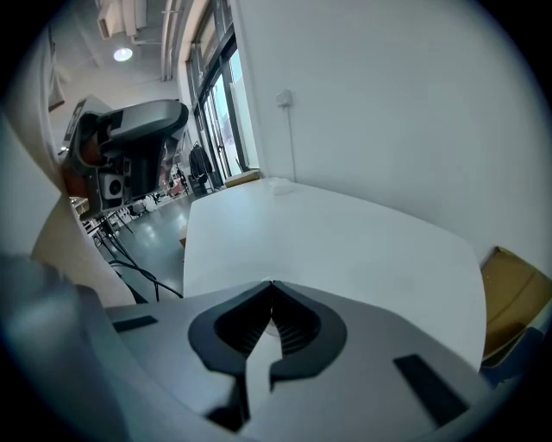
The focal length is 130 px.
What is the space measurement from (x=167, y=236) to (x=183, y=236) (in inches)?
41.51

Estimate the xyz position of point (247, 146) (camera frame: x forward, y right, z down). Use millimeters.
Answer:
(1528, -379, -924)

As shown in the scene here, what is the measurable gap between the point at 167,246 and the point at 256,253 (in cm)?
205.7

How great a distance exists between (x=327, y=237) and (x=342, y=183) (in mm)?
355

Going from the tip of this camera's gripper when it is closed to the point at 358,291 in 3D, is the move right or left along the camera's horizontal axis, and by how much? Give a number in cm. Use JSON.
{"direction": "right", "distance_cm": 13.9}

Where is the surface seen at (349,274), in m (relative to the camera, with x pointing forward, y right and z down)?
(0.203, 0.130, 0.102)

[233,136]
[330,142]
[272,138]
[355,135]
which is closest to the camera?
[355,135]

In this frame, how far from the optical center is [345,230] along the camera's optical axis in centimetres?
30.7

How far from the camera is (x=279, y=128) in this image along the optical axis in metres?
0.668

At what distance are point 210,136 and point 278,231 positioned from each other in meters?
2.895

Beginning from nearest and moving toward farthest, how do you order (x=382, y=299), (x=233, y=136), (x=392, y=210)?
1. (x=382, y=299)
2. (x=392, y=210)
3. (x=233, y=136)

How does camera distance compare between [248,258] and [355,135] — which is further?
[355,135]

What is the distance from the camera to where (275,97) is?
574 millimetres

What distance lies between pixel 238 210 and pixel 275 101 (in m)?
0.650

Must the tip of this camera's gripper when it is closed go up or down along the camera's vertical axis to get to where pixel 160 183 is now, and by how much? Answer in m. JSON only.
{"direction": "up", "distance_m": 0.096}

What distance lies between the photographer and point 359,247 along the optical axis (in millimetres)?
251

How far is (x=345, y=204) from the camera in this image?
0.421 metres

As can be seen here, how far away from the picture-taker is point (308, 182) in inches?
27.18

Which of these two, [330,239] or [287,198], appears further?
[287,198]

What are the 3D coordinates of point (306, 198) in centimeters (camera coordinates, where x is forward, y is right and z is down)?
(51.1, 12.1, -8.0)

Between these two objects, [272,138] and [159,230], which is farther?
[159,230]

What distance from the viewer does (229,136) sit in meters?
1.691

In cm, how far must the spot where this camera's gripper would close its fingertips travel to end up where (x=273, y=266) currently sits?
15.2

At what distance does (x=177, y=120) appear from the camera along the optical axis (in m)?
0.085

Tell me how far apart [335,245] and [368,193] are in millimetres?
342

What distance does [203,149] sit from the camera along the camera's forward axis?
2.443m

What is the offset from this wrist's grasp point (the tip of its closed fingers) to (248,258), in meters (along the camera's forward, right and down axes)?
(0.173, -0.055, 0.038)
